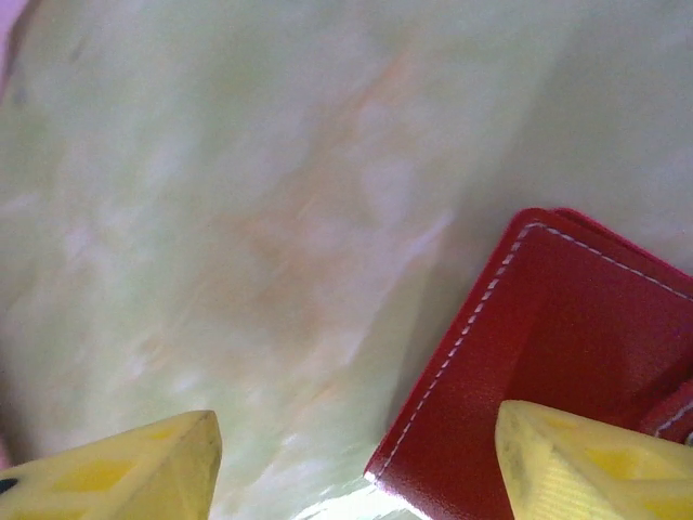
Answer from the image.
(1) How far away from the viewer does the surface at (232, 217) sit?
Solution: around 11.2cm
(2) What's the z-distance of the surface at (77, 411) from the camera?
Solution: around 13.5cm
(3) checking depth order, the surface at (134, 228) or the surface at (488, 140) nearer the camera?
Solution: the surface at (488, 140)
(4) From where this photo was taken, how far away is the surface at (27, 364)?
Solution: around 13.8cm
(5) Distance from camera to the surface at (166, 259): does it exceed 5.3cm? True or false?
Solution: true
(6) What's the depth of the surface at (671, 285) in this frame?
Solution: around 8.6cm
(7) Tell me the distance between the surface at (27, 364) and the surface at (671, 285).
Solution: around 18.3cm
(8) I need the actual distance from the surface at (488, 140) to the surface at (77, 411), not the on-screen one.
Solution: around 14.7cm
